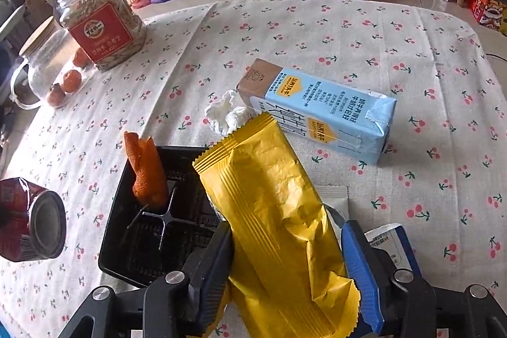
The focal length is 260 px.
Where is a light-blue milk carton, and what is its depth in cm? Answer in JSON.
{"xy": [322, 112], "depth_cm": 17.3}
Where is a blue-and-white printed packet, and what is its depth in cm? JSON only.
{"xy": [395, 244], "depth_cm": 14.4}
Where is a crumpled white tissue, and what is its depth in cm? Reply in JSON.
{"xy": [224, 112], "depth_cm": 22.6}
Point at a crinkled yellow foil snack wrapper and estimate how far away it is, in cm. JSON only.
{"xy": [284, 244], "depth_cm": 10.9}
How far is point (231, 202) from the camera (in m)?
0.118
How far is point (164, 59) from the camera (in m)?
0.294
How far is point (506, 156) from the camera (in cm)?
19.2
